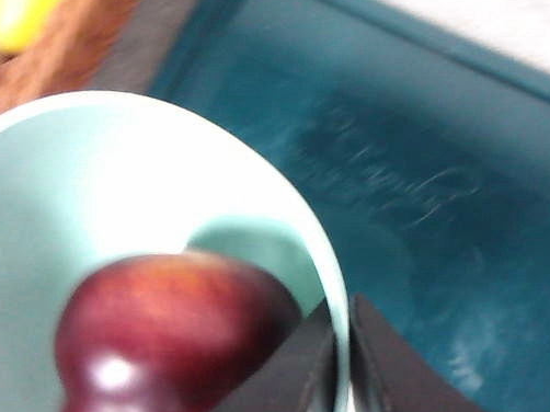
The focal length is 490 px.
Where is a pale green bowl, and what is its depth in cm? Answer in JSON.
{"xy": [100, 178], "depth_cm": 14.5}
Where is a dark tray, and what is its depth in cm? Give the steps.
Location: (500, 206)
Edge pixels: (351, 292), (480, 47)
Size in pixels = sqrt((480 - 351)^2 + (292 - 47)^2) = 277 px
True size ≈ 13.5 cm
Distance from the camera = focal length * true size / size in pixels = 490 * 13.5 / 277 = 23.9 cm
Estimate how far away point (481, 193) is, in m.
0.23
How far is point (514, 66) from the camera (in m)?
0.24
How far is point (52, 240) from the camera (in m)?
0.15
